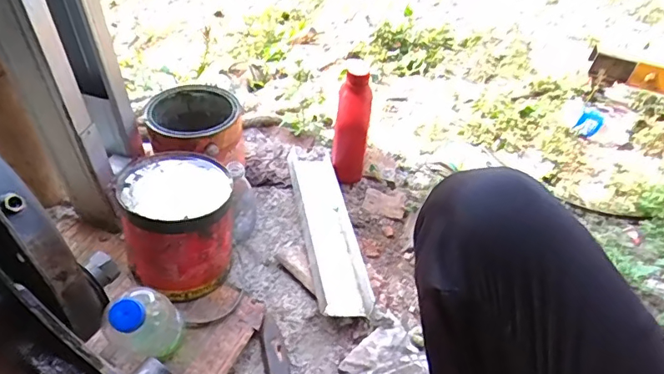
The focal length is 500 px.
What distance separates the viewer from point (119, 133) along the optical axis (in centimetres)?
73.1

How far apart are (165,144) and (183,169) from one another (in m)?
0.055

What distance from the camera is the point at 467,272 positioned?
36.4 cm

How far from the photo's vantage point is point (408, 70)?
129.7cm

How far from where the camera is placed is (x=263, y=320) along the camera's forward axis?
2.334 feet

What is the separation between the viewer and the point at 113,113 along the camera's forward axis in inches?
27.61

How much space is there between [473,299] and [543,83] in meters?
0.908

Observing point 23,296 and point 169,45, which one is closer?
point 23,296

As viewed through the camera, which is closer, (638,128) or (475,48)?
(638,128)

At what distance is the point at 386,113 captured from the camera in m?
1.191

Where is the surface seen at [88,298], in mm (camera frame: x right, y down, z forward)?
(-237, 108, 483)

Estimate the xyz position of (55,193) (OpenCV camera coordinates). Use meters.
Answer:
(-0.434, 0.010, 0.778)

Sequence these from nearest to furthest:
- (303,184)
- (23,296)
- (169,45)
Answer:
(23,296) < (303,184) < (169,45)

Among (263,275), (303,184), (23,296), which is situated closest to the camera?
(23,296)

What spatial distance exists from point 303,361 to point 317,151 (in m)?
0.424

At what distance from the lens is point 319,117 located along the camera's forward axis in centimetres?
116.2

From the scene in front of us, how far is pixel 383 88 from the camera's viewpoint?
124.8cm

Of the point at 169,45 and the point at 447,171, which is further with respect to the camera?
the point at 169,45

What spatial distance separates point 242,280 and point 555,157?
26.37 inches

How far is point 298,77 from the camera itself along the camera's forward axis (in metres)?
1.369

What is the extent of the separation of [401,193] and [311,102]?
366mm

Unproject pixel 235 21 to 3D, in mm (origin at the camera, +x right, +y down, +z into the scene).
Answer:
(-342, -588, 1762)

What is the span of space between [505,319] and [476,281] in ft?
0.109
